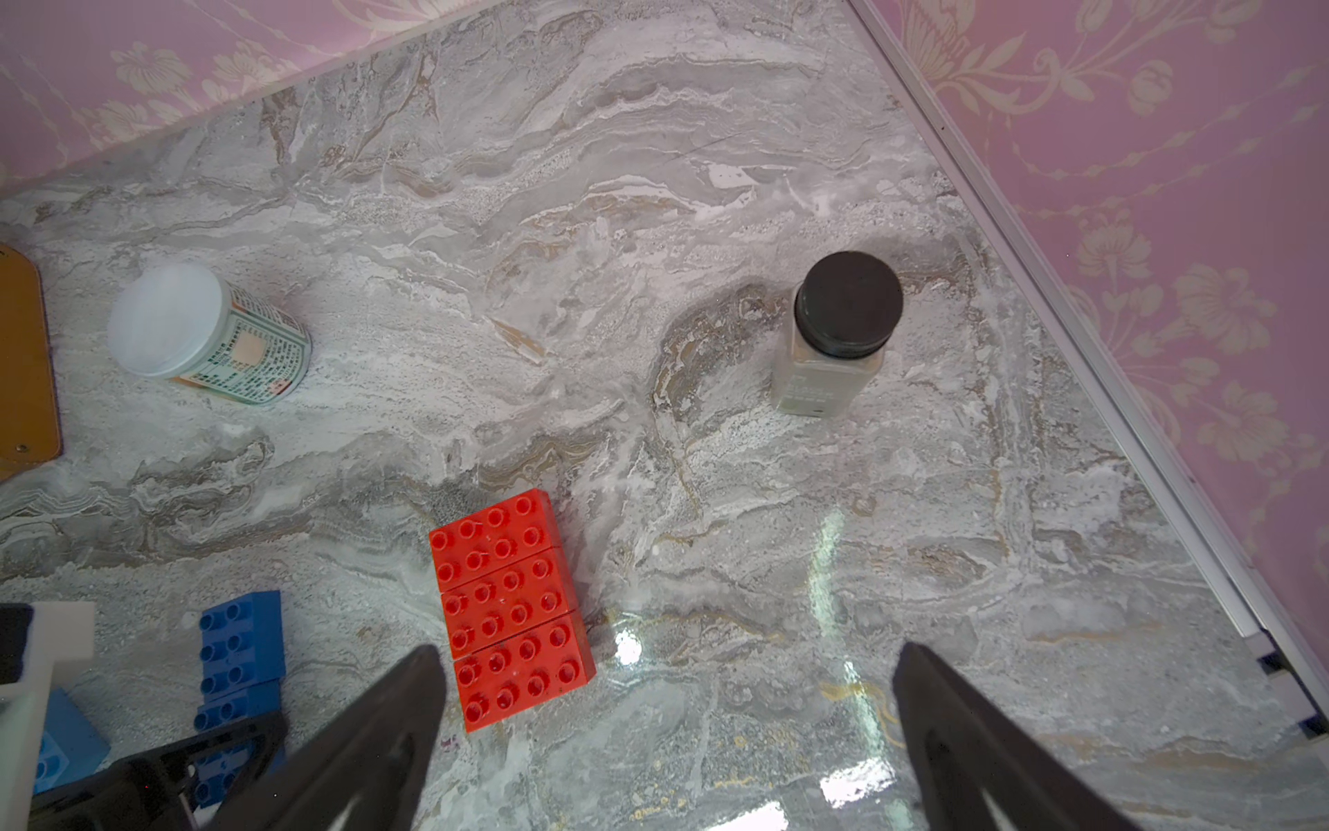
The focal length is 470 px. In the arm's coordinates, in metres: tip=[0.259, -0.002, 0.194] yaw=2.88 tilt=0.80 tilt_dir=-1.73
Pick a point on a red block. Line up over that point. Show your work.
Red block: at (519, 673)
Spot straight below the gripper: (698, 611)
Gap right in the image ≈ -0.088 m
Gap up in the image ≈ -0.026 m
Image right, in the arm's axes = (cos(yaw), sin(yaw)) = (cos(2.88), sin(2.88)) = (-0.966, 0.259)
Image up, in the arm's axes = (-sin(yaw), cos(yaw)) = (-0.259, -0.966)
Move = gap right × image right + gap up × image up = -0.088 × (-0.966, 0.259) + (-0.026) × (-0.259, -0.966) = (0.092, 0.002) m
Goal = tip + move = (0.259, -0.002) + (0.092, 0.002) = (0.351, 0.000) m
Distance to move = √(0.092² + 0.002²) = 0.092 m
Lined up before the move (within 0.02 m)? 0.092 ≥ 0.02, so no
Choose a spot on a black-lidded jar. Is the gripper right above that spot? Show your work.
Black-lidded jar: at (842, 321)
Spot straight below the gripper: (698, 611)
Gap right in the image ≈ 0.065 m
Gap up in the image ≈ 0.113 m
Image right, in the arm's axes = (cos(yaw), sin(yaw)) = (cos(2.88), sin(2.88)) = (-0.966, 0.259)
Image up, in the arm's axes = (-sin(yaw), cos(yaw)) = (-0.259, -0.966)
Move = gap right × image right + gap up × image up = 0.065 × (-0.966, 0.259) + 0.113 × (-0.259, -0.966) = (-0.092, -0.092) m
Goal = tip + move = (0.259, -0.002) + (-0.092, -0.092) = (0.167, -0.094) m
Distance to move = √((-0.092)² + (-0.092)²) = 0.130 m
Lined up (within 0.02 m)? 0.130 ≥ 0.02, so no
